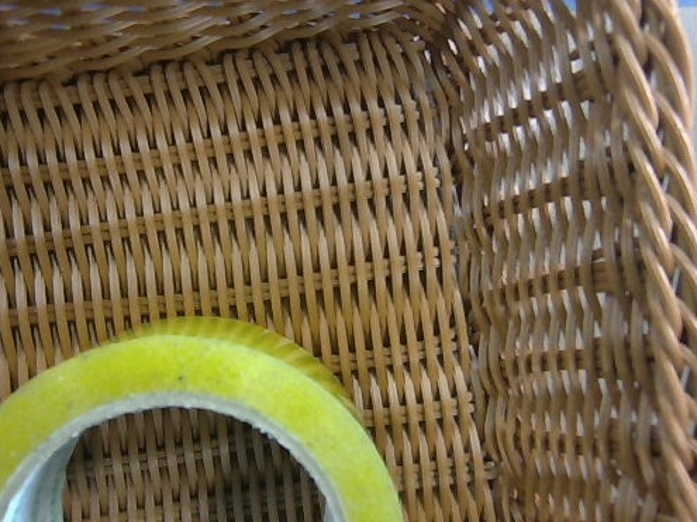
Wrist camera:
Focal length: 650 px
Input: what is distance of the point at (254, 76) to the camera
Answer in centimetres. Roughly is fine.
Output: 20
Input: 10 cm — is the point at (394, 242) closer than that to the camera? Answer yes or no.
Output: No
Input: Estimate the real-world distance between the point at (583, 64) and the point at (17, 373). Answer in centimetres. Roughly is fine.
Output: 18
Input: Is the point at (586, 225) more remote from the camera than the point at (17, 373)? Answer yes or no.
Output: No
Input: In this picture, how far from the camera is the point at (583, 64)? Answer in centimetres. Roughly is fine.
Output: 16
Input: Report the depth value at the point at (134, 41). Answer in centimetres. Roughly is fine.
Output: 19
